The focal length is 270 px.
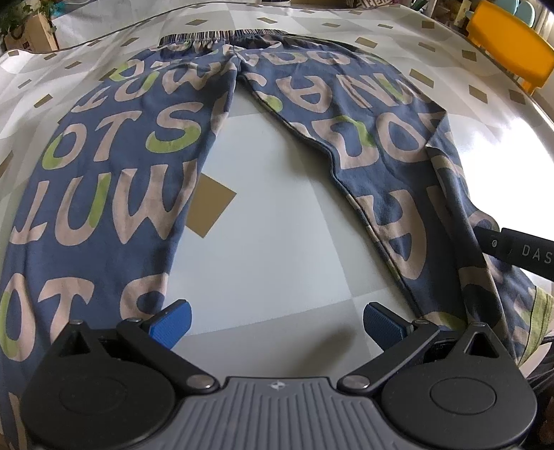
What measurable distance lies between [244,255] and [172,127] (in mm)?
150

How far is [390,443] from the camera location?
0.115 feet

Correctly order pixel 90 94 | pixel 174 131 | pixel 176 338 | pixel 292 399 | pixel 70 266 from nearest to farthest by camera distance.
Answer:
pixel 292 399 < pixel 176 338 < pixel 70 266 < pixel 174 131 < pixel 90 94

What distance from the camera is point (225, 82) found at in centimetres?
24.3

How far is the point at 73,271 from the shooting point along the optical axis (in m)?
0.151

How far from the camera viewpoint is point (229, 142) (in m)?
0.220

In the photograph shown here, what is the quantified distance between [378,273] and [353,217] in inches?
1.78

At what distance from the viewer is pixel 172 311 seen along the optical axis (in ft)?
0.372

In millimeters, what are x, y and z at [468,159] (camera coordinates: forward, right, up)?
(239, 219, 79)

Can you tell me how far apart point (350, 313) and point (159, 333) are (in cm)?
11.1

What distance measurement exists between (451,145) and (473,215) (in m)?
0.096

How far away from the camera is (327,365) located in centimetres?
13.7

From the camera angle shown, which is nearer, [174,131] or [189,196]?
[189,196]

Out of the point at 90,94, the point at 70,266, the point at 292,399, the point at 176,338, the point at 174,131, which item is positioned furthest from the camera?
the point at 90,94

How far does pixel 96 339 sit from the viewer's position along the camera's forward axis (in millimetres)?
67

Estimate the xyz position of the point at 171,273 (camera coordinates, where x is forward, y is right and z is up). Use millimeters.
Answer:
(160, -68, -31)

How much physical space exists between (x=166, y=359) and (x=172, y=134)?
20.8 centimetres

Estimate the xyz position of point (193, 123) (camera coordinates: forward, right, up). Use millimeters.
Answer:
(229, -78, 97)

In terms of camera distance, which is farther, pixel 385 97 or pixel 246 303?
pixel 385 97

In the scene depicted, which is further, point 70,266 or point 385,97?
point 385,97

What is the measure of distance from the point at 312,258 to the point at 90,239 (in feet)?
0.545

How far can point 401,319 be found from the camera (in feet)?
0.341

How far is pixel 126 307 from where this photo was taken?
0.143 meters
